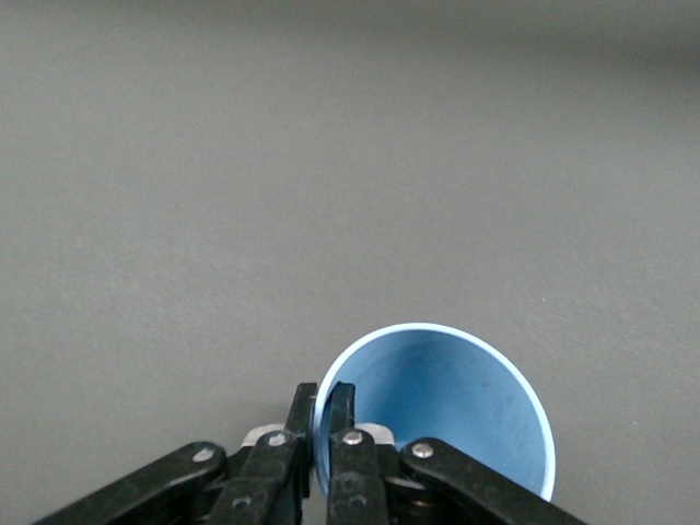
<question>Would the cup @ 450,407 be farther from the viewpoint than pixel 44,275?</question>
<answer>no</answer>
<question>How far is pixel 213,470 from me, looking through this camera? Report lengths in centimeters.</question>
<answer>10.8 cm</answer>
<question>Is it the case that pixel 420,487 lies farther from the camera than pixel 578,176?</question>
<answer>no</answer>
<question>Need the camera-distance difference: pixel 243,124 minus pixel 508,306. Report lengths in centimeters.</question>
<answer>4.4 cm</answer>
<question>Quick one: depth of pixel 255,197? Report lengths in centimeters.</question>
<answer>28.6 cm</answer>
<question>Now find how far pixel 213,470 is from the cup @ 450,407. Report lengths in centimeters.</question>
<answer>10.8 cm</answer>
